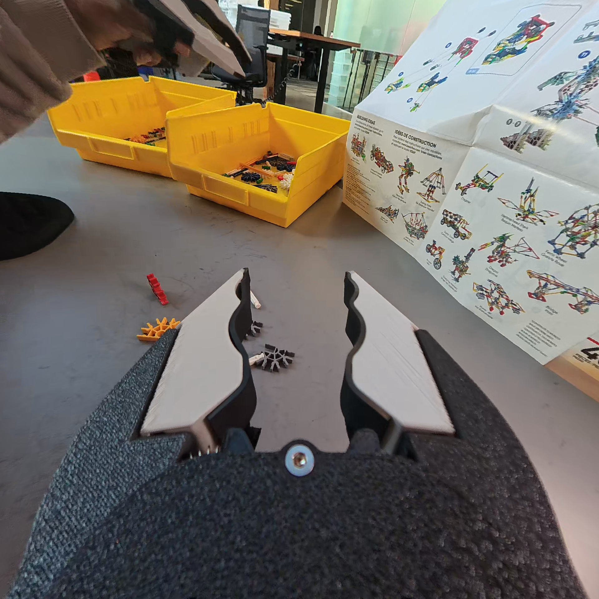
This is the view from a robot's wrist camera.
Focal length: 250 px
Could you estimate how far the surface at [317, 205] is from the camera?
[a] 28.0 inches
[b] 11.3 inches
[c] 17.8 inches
[c]

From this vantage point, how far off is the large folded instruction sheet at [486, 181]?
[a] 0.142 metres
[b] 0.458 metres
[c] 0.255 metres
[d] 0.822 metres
[c]

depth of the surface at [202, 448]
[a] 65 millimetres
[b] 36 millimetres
[a]

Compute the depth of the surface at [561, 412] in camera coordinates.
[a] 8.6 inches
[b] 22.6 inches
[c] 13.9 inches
[a]

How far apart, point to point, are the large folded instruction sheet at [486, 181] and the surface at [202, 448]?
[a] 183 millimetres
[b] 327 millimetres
[b]

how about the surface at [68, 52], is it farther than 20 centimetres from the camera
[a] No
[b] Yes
[b]

